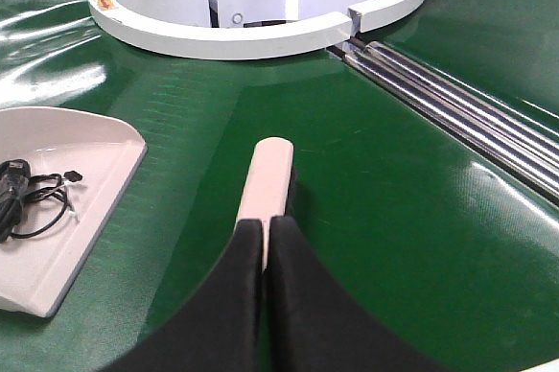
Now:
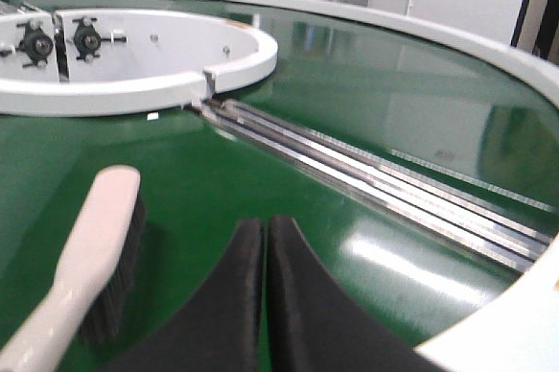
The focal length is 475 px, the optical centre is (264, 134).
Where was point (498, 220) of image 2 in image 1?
out of view
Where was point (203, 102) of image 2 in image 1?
[347, 42]
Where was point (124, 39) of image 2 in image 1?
out of view
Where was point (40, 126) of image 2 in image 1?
[201, 70]
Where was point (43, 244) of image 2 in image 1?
[213, 195]
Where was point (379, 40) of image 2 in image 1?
out of view
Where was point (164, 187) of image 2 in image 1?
[310, 144]
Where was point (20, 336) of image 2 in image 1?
hidden
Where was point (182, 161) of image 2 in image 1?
[326, 116]
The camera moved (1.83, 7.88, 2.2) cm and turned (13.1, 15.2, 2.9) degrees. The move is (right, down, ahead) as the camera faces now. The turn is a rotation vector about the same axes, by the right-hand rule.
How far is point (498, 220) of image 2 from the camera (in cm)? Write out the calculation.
In image 1: out of view, so can't triangulate
Estimated depth ≈ 47.7 cm
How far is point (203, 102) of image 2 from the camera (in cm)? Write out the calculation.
In image 1: (347, 42)
Lens distortion: small
With the camera's turn undone = (347, 42) rotated by (-13.1, -15.2, -2.9) degrees = (217, 152)
Disparity in y = 152 − 102 = 50 px
Pixels from centre = 152 − 134 = 18 px
Depth = (focal length × move down − pixels from centre × move ahead) / disparity = (475 × 7.88 − 18 × 2.2) / 50 = (3743 − 39.6) / 50 = 3703.4 / 50 = 74.1 cm
